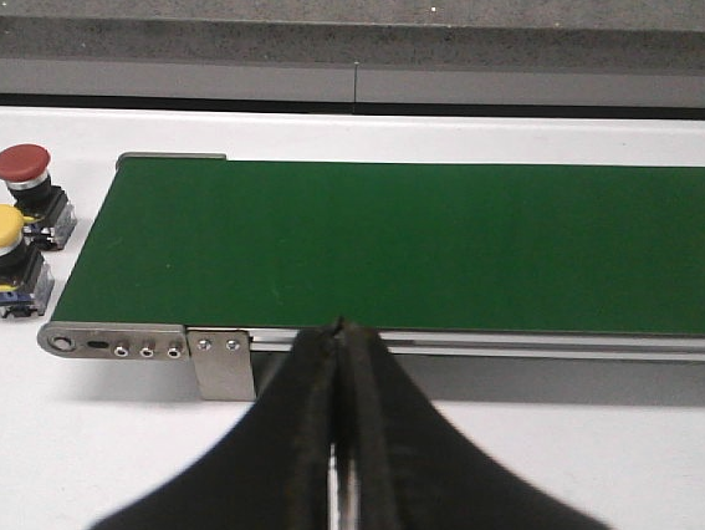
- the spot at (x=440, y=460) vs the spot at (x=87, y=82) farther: spot at (x=87, y=82)
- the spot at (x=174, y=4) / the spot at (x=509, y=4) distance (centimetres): 30.7
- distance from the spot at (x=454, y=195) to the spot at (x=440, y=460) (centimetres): 35.3
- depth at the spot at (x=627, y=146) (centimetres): 57.0
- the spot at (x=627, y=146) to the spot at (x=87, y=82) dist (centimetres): 51.5
